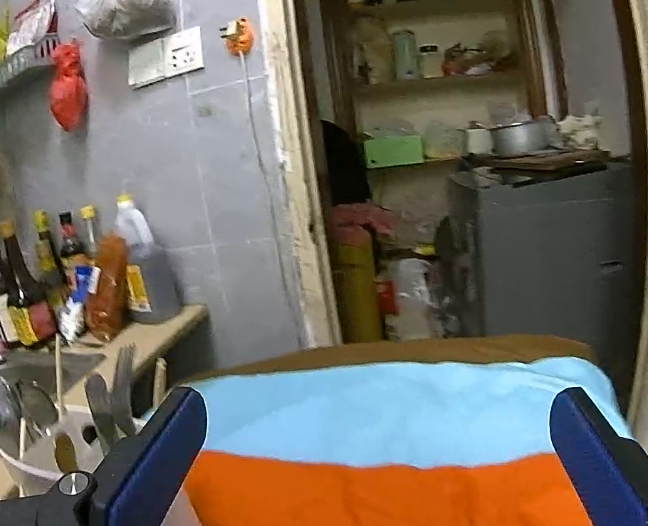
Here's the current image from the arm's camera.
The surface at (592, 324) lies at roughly 109.5 centimetres from the camera.
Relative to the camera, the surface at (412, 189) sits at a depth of 201.9 centimetres.
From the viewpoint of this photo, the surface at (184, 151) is 80.0 centimetres away.
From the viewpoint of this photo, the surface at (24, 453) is 25.1 centimetres away.
